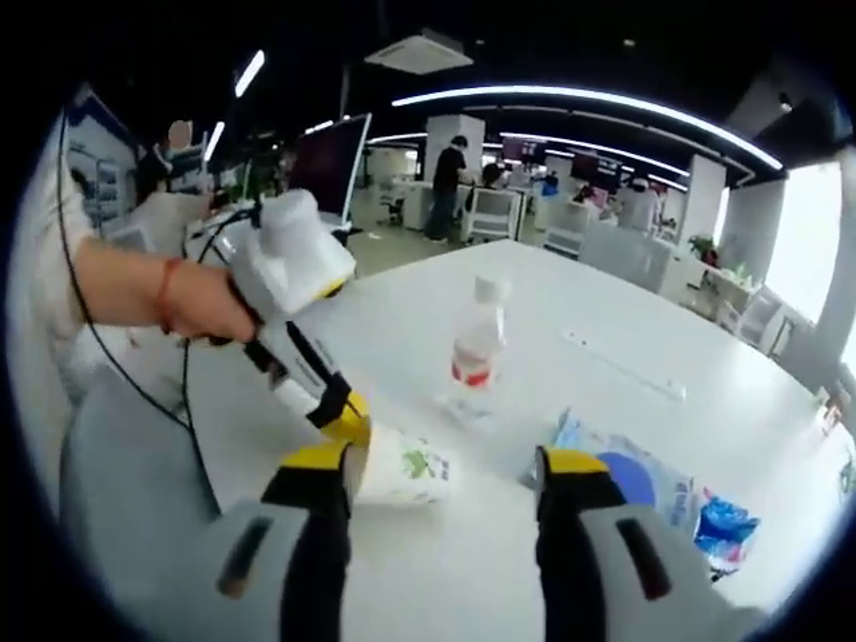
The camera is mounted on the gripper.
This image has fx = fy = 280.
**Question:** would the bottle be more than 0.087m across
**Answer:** No.

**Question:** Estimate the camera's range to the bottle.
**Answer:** Approx. 0.263m.

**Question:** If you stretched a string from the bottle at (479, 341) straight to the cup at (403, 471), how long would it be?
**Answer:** Approx. 0.139m.

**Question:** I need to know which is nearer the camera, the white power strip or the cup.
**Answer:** The cup.

